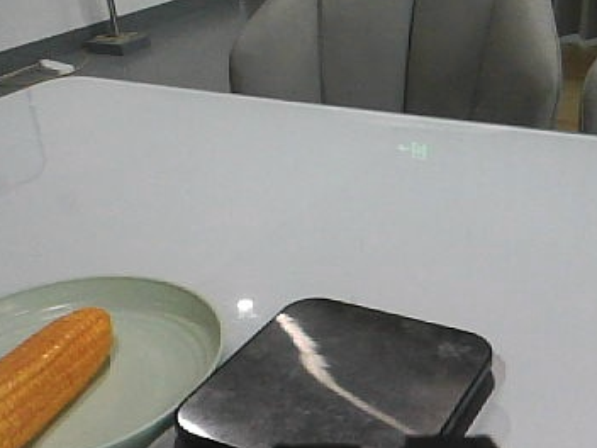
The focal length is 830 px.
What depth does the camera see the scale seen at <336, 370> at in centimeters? 45.7 centimeters
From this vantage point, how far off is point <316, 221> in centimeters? 72.9 centimeters
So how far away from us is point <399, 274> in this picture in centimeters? 63.0 centimeters
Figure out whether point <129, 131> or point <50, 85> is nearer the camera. point <129, 131>
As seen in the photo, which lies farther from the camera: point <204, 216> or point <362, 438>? point <204, 216>
